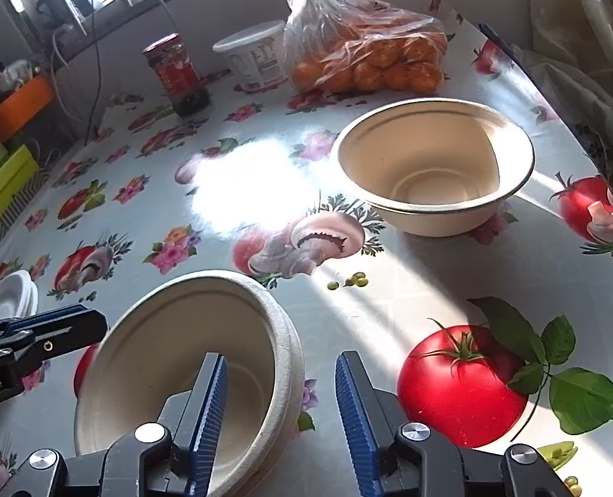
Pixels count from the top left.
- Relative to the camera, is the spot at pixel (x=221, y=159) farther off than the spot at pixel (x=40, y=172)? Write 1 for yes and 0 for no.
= 0
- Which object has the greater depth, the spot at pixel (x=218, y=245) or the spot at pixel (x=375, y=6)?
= spot at pixel (x=375, y=6)
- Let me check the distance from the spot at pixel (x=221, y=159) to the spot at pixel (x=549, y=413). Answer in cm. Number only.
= 38.5
